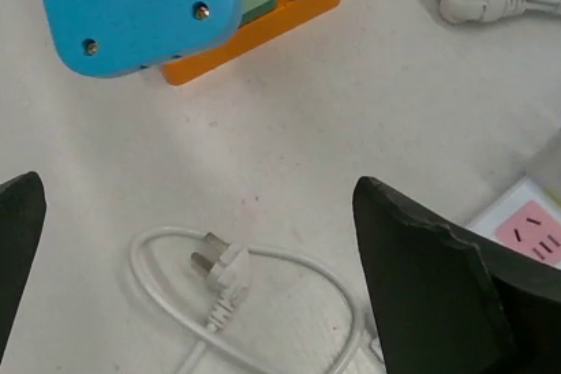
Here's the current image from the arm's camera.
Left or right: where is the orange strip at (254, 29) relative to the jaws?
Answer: Right
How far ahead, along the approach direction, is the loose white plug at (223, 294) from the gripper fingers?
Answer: 45 millimeters
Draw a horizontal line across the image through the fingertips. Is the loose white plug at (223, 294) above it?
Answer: No
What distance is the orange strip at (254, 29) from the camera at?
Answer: 407 millimeters
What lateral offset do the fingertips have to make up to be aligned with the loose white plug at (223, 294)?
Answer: Right: 8 millimeters
